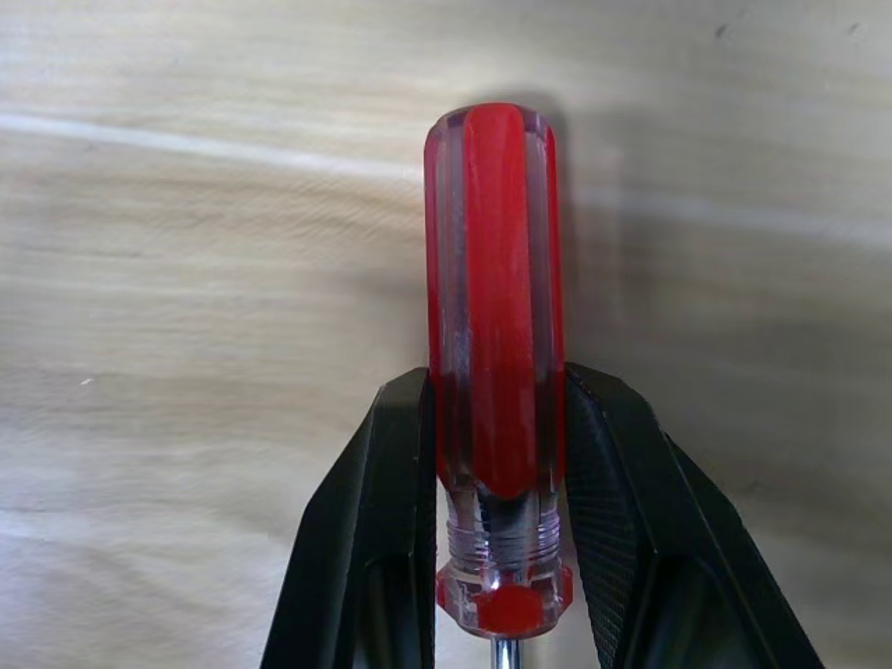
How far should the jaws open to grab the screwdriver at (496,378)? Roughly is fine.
The real-world width of the screwdriver at (496,378) is close to 22 mm.
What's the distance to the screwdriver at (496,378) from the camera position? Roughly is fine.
The depth at the screwdriver at (496,378) is 85 mm.
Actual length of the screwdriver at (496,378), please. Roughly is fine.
The physical length of the screwdriver at (496,378) comes to roughly 87 mm.
